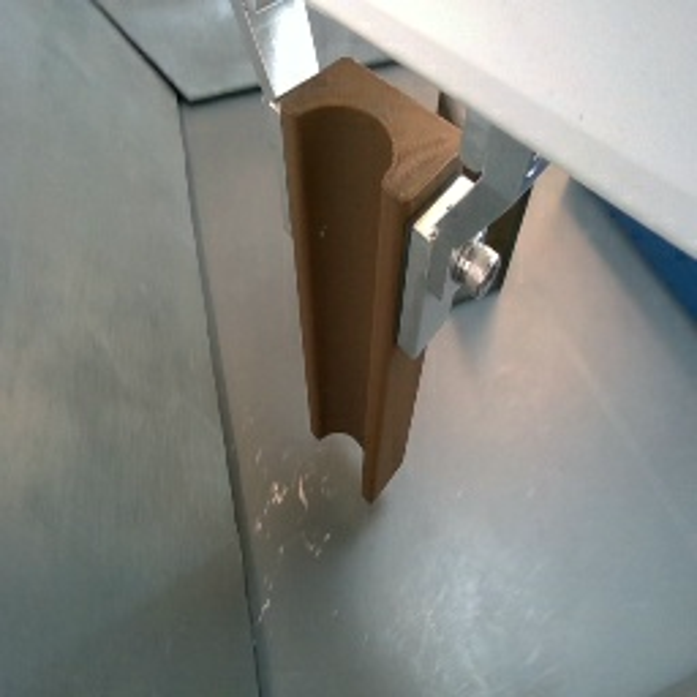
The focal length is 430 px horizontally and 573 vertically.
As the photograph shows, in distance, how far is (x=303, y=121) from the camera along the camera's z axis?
12.3 cm

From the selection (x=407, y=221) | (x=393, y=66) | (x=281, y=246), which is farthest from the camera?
(x=393, y=66)

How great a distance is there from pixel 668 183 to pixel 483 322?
0.27 metres

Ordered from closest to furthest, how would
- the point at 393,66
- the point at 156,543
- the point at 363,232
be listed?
the point at 363,232
the point at 156,543
the point at 393,66

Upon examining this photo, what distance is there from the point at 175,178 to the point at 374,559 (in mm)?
298

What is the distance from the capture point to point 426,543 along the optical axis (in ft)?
0.80

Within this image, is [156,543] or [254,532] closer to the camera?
[156,543]

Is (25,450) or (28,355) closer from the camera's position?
(25,450)

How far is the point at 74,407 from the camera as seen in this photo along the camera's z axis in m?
0.21

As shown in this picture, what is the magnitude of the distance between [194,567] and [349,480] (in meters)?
0.10

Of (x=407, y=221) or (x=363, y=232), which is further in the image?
(x=363, y=232)

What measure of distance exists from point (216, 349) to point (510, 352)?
0.702 ft

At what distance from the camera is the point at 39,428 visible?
19.0 cm

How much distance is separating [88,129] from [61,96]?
26 millimetres

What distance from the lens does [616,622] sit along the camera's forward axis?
0.22 m

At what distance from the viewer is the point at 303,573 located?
237mm

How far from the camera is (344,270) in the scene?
0.532 feet

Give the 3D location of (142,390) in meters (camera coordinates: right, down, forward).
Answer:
(-0.112, 0.018, 0.239)

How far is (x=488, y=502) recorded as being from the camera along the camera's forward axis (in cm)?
25.5

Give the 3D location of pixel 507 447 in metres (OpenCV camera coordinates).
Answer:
(0.107, 0.048, 0.272)

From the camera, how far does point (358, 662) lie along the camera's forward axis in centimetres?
21.7

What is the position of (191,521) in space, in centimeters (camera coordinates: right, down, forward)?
(-7.7, 6.8, 22.0)

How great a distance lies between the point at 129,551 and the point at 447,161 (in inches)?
7.12
